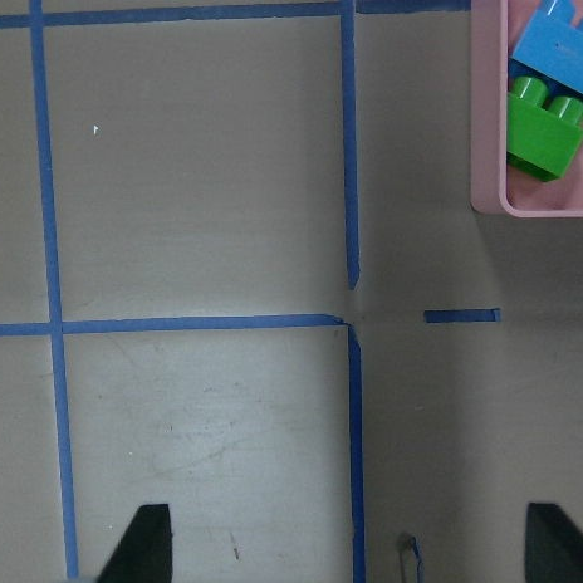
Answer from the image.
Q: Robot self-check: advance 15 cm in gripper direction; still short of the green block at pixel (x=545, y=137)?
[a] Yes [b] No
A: a
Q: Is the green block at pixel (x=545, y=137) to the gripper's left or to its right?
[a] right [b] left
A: a
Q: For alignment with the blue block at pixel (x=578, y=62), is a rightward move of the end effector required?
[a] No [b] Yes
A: b
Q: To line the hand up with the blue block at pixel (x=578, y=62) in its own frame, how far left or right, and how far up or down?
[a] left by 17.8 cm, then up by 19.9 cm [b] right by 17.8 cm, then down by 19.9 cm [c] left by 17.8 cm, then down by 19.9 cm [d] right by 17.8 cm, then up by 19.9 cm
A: d
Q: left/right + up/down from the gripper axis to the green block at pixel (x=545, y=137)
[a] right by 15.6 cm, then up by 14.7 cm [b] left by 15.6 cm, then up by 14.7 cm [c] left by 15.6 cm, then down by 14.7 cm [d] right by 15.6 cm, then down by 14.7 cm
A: a
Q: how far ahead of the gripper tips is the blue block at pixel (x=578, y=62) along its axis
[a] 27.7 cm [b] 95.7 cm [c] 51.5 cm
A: a
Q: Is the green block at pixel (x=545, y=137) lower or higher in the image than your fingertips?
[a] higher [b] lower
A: a
